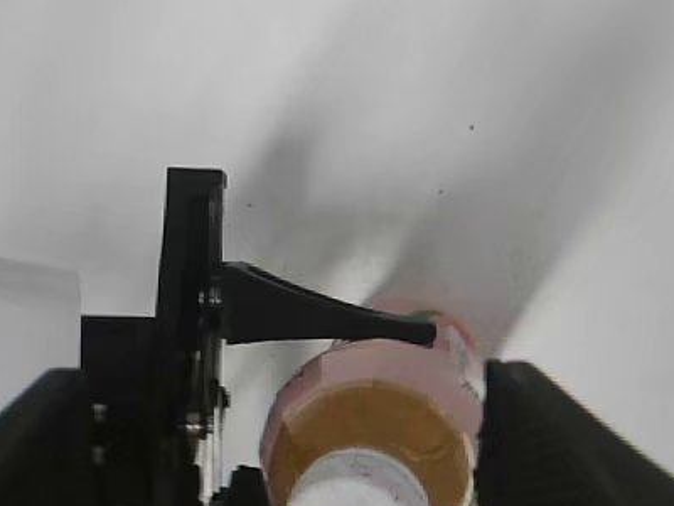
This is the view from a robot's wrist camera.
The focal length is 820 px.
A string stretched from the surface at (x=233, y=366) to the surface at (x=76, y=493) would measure 0.282 meters.
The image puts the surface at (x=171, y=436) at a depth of 0.236 meters.
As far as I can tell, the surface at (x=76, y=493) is 0.109 meters from the camera.
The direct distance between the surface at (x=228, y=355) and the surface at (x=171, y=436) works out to 0.155 meters.
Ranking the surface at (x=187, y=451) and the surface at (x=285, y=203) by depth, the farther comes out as the surface at (x=285, y=203).
